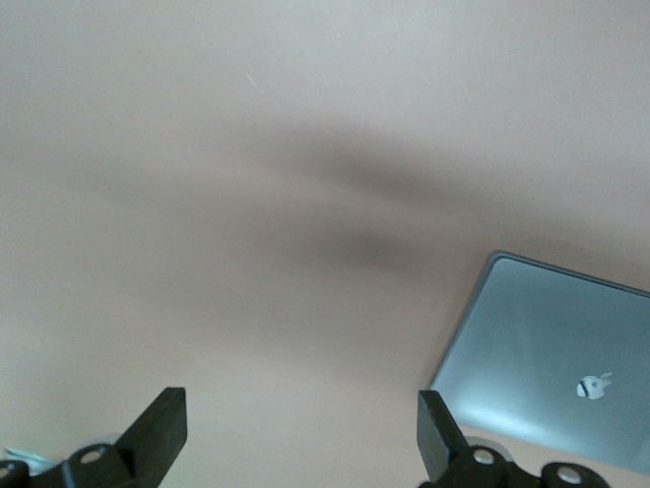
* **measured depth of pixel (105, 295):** 17.0 in
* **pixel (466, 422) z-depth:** 17.8 in
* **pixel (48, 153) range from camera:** 14.7 in
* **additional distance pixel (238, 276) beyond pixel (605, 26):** 4.5 in
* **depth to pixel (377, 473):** 19.8 in
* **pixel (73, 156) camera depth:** 14.7 in
